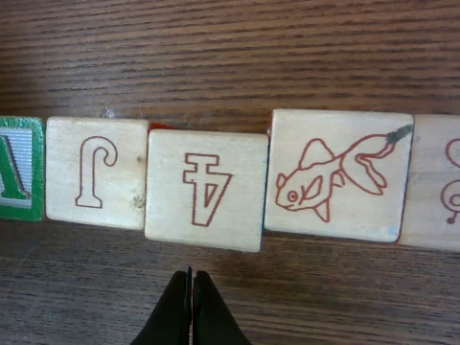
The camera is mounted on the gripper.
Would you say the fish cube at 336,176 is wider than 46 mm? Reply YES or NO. NO
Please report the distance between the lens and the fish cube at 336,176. Roughly 70 mm from the viewpoint.
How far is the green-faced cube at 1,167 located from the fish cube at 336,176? Roughly 90 mm in a straight line.
